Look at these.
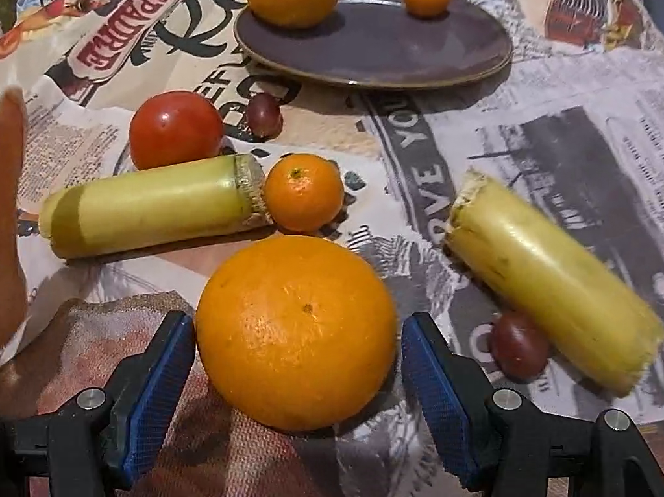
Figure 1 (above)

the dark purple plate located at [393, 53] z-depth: 25 centimetres.
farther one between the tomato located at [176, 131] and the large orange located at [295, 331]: The tomato.
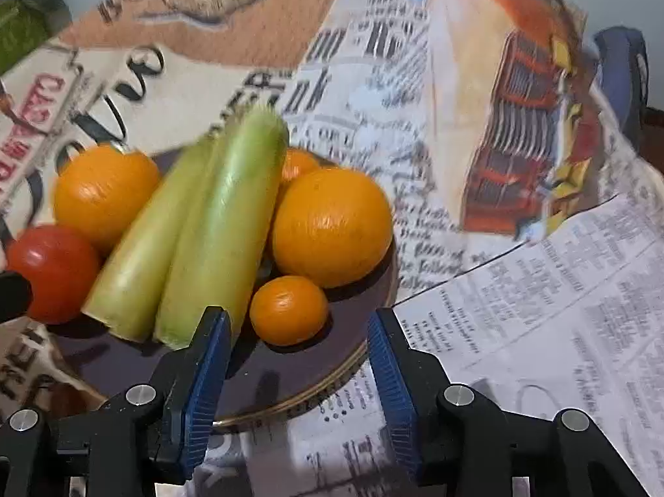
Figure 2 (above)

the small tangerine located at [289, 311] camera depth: 16 centimetres.
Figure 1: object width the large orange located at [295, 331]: 6 centimetres.
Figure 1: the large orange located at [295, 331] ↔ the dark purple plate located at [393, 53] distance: 21 centimetres.
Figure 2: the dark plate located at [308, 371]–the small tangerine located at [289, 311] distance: 3 centimetres.
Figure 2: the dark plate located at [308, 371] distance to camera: 16 centimetres.
